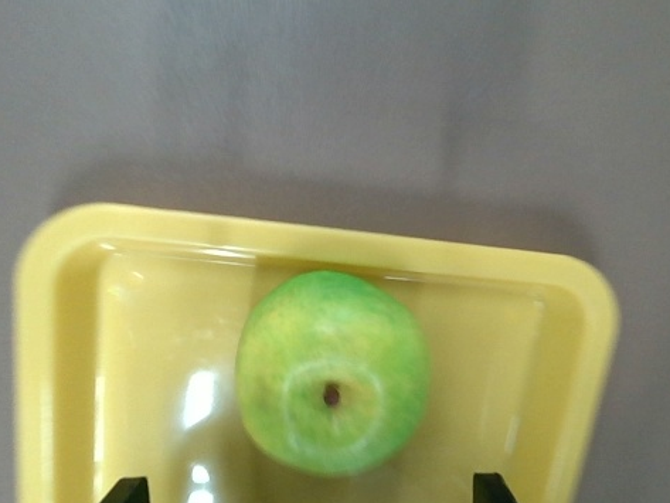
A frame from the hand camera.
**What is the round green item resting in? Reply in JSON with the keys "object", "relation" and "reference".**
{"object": "green apple", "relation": "in", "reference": "yellow tray"}

**Work out how far the surface at (x=643, y=146) is from the camera's viewpoint.**
0.268 meters

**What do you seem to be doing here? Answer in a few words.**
Picking or placing a fruit

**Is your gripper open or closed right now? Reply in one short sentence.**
My gripper is open.

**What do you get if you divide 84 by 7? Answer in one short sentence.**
84 divided by 7 is 12.

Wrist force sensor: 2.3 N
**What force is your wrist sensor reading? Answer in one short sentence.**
My wrist force sensor reads 2.3 N.

